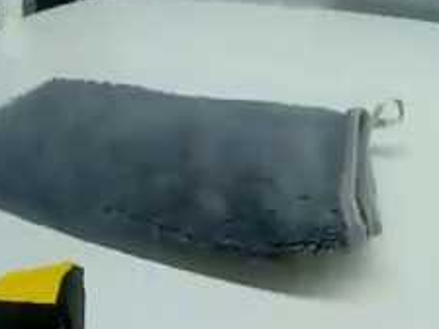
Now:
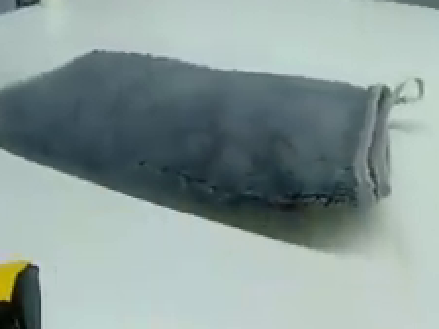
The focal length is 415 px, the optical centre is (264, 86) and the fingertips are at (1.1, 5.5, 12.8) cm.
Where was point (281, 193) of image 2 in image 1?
[263, 241]
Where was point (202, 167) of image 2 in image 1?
[174, 213]
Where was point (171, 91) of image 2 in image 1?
[136, 121]
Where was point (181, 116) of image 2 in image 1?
[148, 149]
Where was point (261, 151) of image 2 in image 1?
[238, 191]
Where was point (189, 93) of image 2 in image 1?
[155, 123]
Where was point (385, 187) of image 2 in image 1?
[375, 225]
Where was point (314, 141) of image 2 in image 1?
[295, 177]
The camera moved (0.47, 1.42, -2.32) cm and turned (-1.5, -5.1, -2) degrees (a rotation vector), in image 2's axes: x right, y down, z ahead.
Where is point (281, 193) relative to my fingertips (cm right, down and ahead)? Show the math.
Same point in image 1: (263, 241)
Lens distortion: too large to triangulate
Depth by eye ≈ 23.8 cm
Right of the camera = (x - centre x) * depth / focal length = (281 - 264) * 23.8 / 415 = 1.0 cm
Down from the camera = (y - centre y) * depth / focal length = (193 - 86) * 23.8 / 415 = 6.1 cm
Offset = (right, down, depth) - fingertips = (1.0, 6.1, 23.8) - (1.1, 5.5, 12.8) = (-0.1, 0.6, 11.0) cm
Would the fingertips close on that exact spot? no
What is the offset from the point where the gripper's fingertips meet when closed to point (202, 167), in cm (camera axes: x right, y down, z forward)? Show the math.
Same point in image 1: (174, 213)
Lens distortion: too large to triangulate
Depth by eye ≈ 26.3 cm
Right of the camera = (x - centre x) * depth / focal length = (202 - 264) * 26.3 / 415 = -3.9 cm
Down from the camera = (y - centre y) * depth / focal length = (167 - 86) * 26.3 / 415 = 5.1 cm
Offset = (right, down, depth) - fingertips = (-3.9, 5.1, 26.3) - (1.1, 5.5, 12.8) = (-5.0, -0.4, 13.5) cm
Would the fingertips close on that exact spot? no
